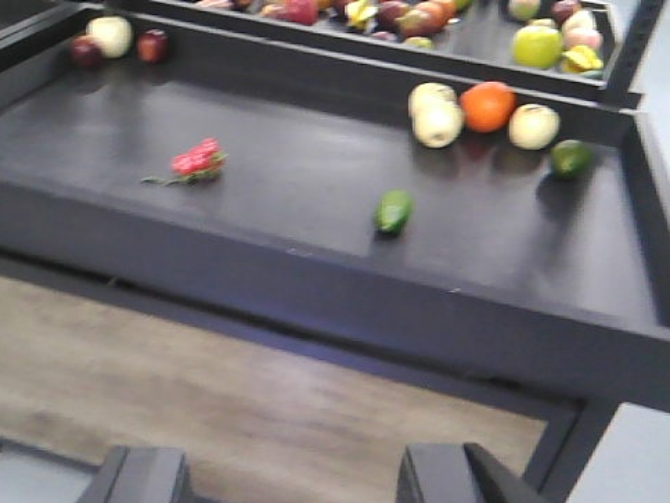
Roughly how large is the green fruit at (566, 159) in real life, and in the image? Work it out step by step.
True size ≈ 6.6 cm
Opposite edges: (550, 159), (591, 159)
Size in pixels = 591 − 550 = 41 px
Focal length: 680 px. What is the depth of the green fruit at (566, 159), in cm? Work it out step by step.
Depth = focal length × true size ÷ size in pixels = 680 × 6.6 ÷ 41 = 109.5 cm
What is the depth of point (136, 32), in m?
1.439
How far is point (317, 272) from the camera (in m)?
0.809
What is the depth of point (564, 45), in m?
1.678
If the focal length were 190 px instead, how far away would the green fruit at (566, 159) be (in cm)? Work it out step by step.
Depth = focal length × true size ÷ size in pixels = 190 × 6.6 ÷ 41 = 30.6 cm
